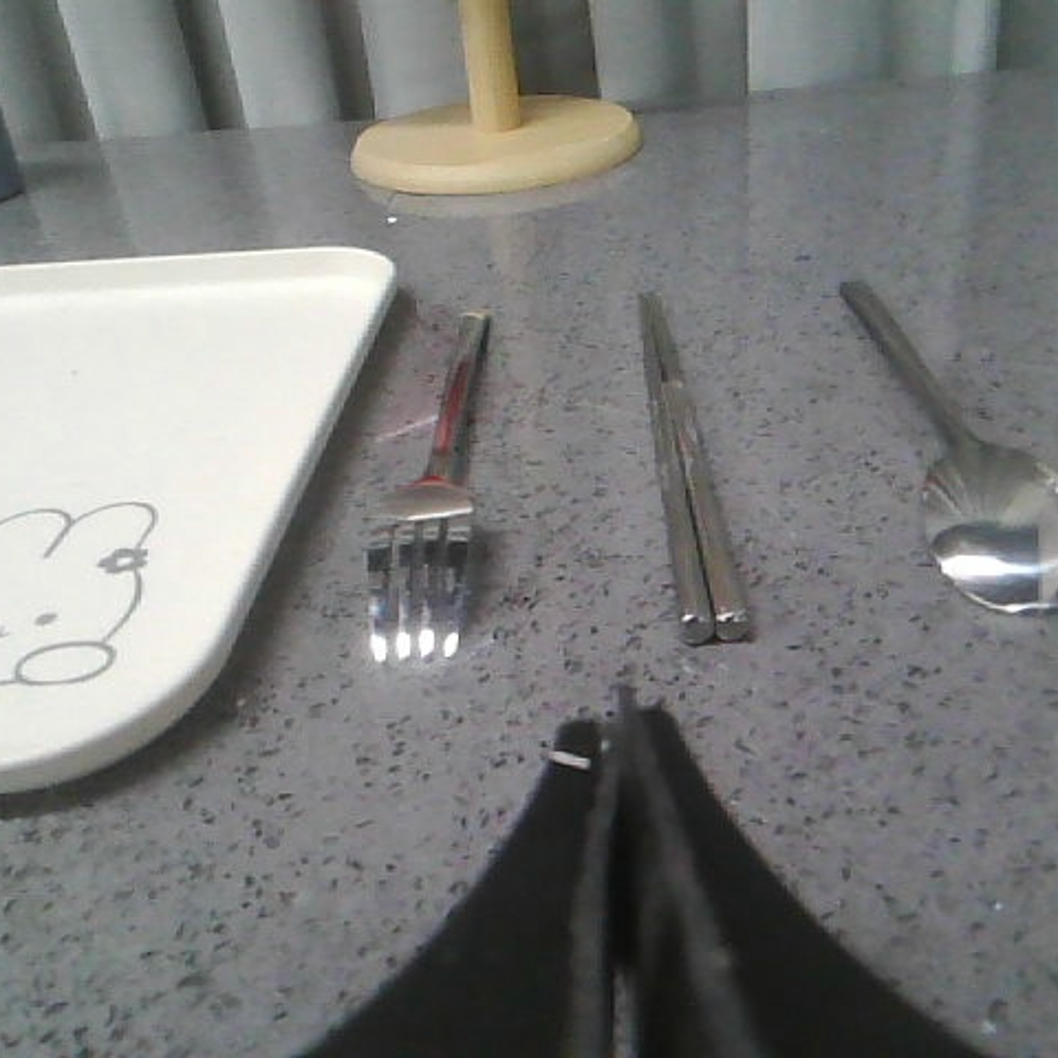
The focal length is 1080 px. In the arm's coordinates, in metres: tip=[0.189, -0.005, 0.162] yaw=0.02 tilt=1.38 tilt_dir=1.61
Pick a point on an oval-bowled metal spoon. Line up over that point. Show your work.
Oval-bowled metal spoon: at (988, 490)
Where the gripper would land: below the picture
Error right in the picture ~ 0.082 m
Error up in the picture ~ 0.139 m
Picture right, in the arm's axes = (cos(yaw), sin(yaw)) = (cos(0.02), sin(0.02)) = (1.000, 0.020)
Picture up, in the arm's axes = (-sin(yaw), cos(yaw)) = (-0.020, 1.000)
Move = error right * picture right + error up * picture up = 0.082 * (1.000, 0.020) + 0.139 * (-0.020, 1.000) = (0.079, 0.141) m
Target = tip + move = (0.189, -0.005) + (0.079, 0.141) = (0.268, 0.136) m
Length of the move = sqrt(0.079**2 + 0.141**2) = 0.162 m
Lined up already (within 0.02 m)? 0.162 >= 0.02, so no
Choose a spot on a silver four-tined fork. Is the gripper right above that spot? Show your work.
Silver four-tined fork: at (428, 519)
Where the gripper would land: below the picture
Error right in the picture ~ -0.048 m
Error up in the picture ~ 0.128 m
Picture right, in the arm's axes = (cos(yaw), sin(yaw)) = (cos(0.02), sin(0.02)) = (1.000, 0.020)
Picture up, in the arm's axes = (-sin(yaw), cos(yaw)) = (-0.020, 1.000)
Move = error right * picture right + error up * picture up = -0.048 * (1.000, 0.020) + 0.128 * (-0.020, 1.000) = (-0.051, 0.127) m
Target = tip + move = (0.189, -0.005) + (-0.051, 0.127) = (0.138, 0.122) m
Length of the move = sqrt((-0.051)**2 + 0.127**2) = 0.137 m
Lined up (within 0.02 m)? 0.137 >= 0.02, so no
